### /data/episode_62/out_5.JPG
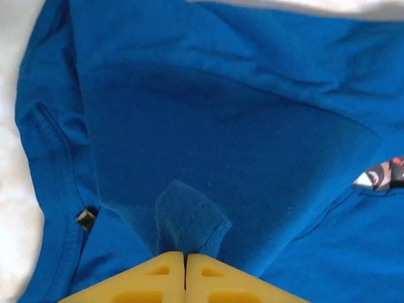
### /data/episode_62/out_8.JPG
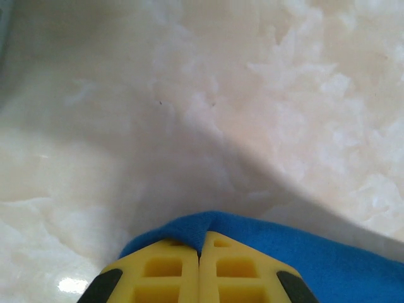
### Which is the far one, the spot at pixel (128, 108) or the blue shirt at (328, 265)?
the blue shirt at (328, 265)

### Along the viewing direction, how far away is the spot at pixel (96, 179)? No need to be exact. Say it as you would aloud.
fourteen centimetres

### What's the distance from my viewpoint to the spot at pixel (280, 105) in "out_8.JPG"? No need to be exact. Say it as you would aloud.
fifteen centimetres

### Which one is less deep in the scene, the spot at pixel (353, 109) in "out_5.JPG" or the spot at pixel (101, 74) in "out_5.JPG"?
the spot at pixel (101, 74) in "out_5.JPG"

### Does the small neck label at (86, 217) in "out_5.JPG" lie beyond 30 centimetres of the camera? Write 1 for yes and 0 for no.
0

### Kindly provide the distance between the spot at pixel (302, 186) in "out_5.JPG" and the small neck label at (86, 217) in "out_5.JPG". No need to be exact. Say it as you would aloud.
thirteen centimetres

